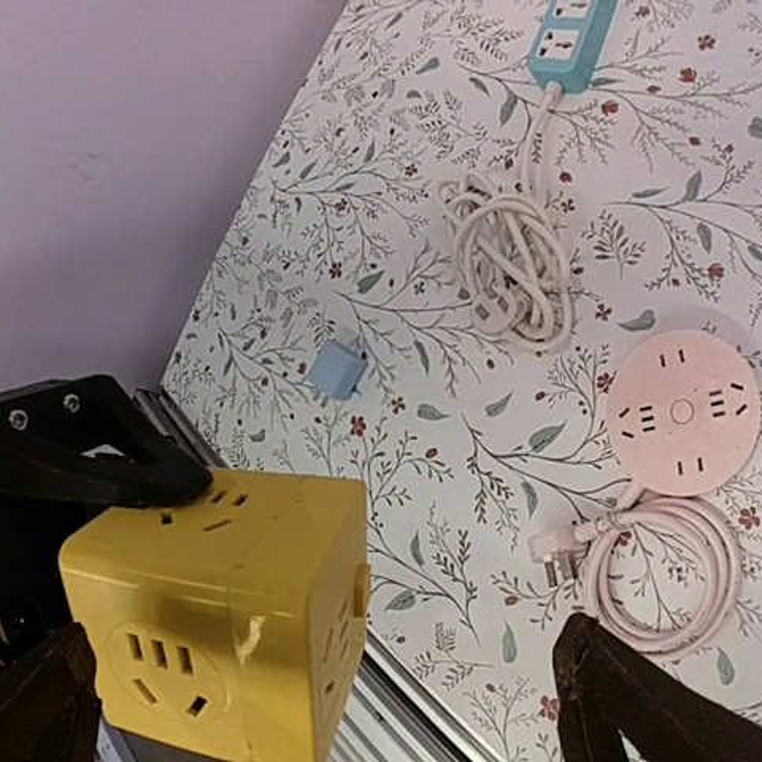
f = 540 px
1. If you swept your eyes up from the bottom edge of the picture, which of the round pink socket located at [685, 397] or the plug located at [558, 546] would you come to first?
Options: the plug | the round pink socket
the plug
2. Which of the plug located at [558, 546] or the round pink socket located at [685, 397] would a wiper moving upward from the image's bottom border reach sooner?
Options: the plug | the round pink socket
the plug
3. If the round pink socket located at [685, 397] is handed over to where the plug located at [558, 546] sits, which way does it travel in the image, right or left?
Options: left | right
left
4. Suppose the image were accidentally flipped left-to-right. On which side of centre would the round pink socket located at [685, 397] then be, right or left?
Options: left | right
left
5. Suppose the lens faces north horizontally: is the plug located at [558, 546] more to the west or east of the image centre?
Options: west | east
east
